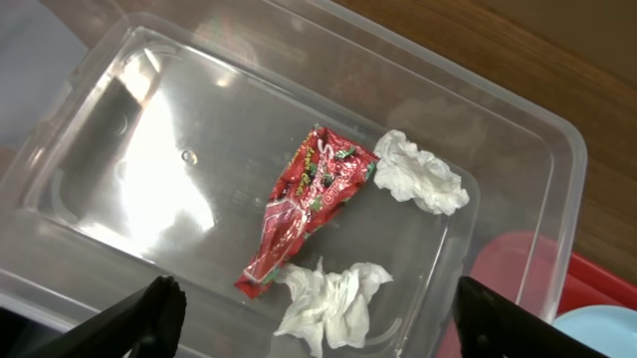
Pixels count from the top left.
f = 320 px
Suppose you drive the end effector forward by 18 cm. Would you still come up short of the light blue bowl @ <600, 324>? no
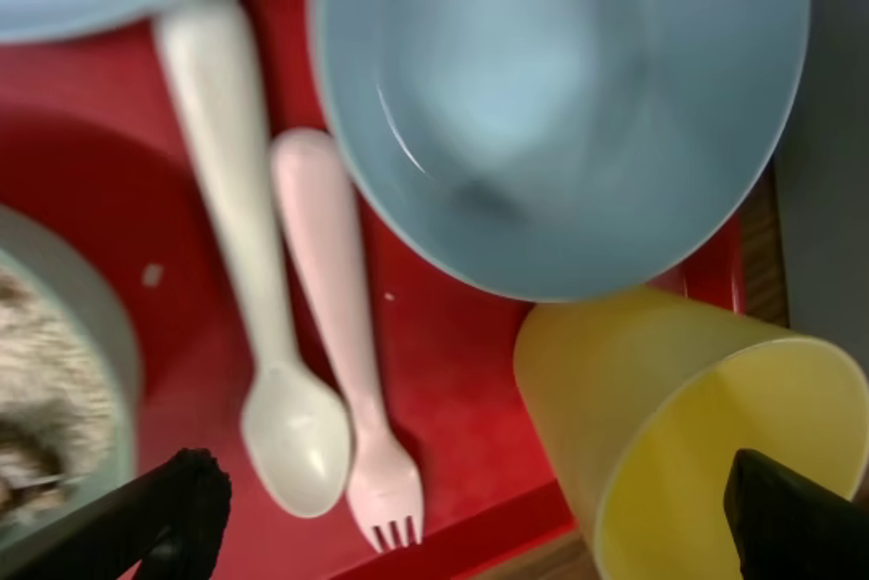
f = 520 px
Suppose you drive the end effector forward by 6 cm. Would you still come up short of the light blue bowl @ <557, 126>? yes
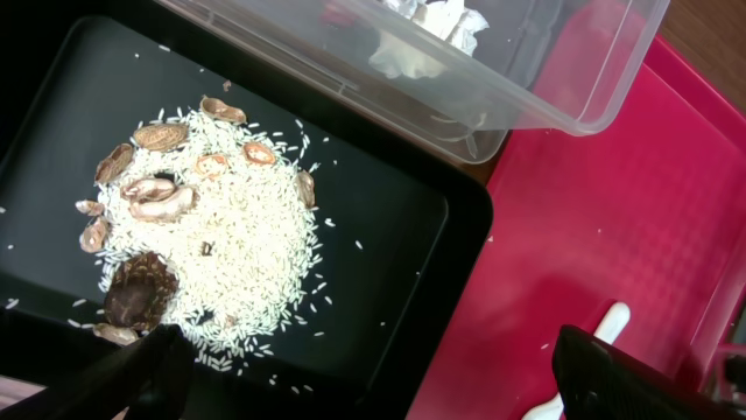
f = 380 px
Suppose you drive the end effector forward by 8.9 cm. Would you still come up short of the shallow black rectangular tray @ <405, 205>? yes
